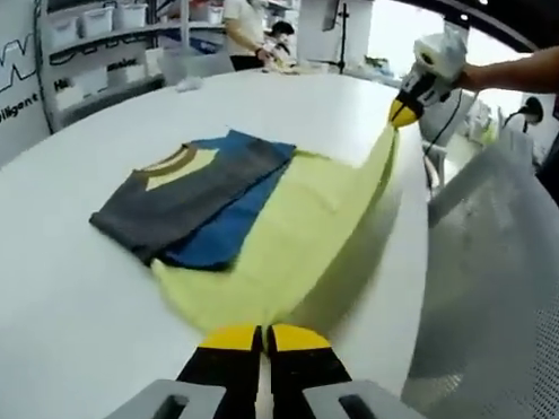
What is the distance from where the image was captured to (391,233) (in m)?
0.292

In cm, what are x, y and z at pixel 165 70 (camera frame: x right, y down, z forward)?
(-100.7, -126.8, 172.6)

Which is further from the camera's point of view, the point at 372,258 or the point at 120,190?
the point at 120,190

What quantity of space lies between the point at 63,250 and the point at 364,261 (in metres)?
0.383

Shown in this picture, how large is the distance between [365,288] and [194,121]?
1.846ft

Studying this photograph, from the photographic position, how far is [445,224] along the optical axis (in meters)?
0.321

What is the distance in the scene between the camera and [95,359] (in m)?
0.134

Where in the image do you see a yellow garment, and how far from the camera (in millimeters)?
(285, 241), 271 millimeters

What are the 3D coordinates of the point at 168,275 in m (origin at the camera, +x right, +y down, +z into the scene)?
(-0.111, 0.066, 0.217)

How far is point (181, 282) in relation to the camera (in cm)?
21.3

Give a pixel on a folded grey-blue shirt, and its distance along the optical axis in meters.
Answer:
(197, 194), 0.318 meters

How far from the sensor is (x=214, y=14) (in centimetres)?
213.7

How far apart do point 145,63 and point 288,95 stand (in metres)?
1.971

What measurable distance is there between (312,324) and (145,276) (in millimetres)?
173

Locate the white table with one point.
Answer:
(47, 296)

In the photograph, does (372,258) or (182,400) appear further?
(372,258)

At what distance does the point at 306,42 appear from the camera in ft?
14.906

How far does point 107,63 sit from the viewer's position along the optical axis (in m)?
1.758

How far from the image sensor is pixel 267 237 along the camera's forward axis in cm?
27.3

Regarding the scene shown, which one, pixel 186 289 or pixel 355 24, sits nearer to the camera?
pixel 186 289
